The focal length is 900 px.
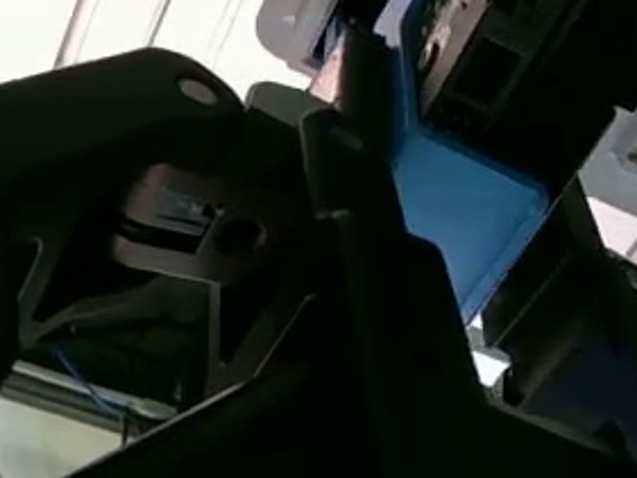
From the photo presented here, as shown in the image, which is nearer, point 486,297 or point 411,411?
point 411,411

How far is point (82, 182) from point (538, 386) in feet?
0.21

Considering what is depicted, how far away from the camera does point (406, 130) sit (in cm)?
11.3

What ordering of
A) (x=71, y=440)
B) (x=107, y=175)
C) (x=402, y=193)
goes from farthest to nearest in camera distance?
(x=71, y=440), (x=402, y=193), (x=107, y=175)

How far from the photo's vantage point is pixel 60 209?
0.09 m

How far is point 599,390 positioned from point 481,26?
0.04m

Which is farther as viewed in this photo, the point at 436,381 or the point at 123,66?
the point at 123,66

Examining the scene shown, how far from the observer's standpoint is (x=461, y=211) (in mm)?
116

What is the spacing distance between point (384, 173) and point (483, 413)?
0.124ft

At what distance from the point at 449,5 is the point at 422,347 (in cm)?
5.7

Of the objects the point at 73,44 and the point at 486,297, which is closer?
the point at 486,297

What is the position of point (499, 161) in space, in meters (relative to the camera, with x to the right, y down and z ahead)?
(0.023, -0.010, 0.114)

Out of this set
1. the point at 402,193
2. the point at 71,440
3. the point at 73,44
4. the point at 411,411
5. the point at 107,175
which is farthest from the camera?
the point at 71,440

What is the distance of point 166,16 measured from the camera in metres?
0.27

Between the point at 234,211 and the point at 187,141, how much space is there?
0.01 metres

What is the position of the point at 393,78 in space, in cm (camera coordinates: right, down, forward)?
(1.1, -2.3, 12.9)

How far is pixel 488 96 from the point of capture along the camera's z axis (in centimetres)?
10.9

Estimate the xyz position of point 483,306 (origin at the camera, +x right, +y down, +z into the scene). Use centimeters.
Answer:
(2.3, 1.0, 12.6)

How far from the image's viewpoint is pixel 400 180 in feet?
0.38

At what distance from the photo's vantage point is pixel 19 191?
0.09m

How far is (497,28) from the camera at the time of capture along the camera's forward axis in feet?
0.34

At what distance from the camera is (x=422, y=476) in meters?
0.07
